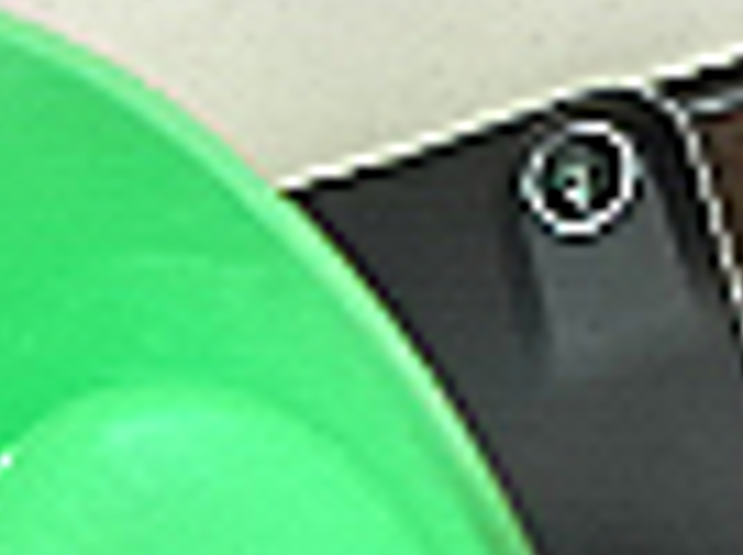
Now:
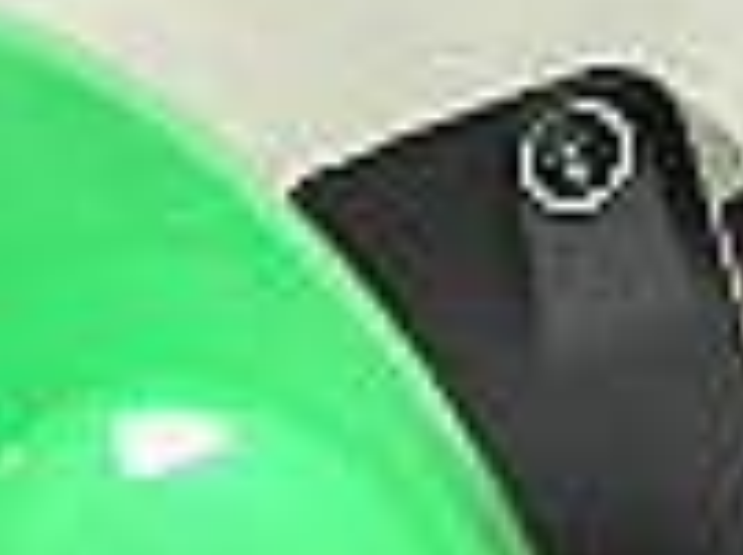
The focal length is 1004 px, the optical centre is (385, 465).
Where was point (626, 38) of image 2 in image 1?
out of view
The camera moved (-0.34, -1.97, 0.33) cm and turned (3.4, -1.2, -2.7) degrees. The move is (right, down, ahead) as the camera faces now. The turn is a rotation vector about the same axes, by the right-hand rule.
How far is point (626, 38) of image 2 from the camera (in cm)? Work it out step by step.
Same point in image 1: out of view, so can't triangulate
Depth ~ 78.9 cm
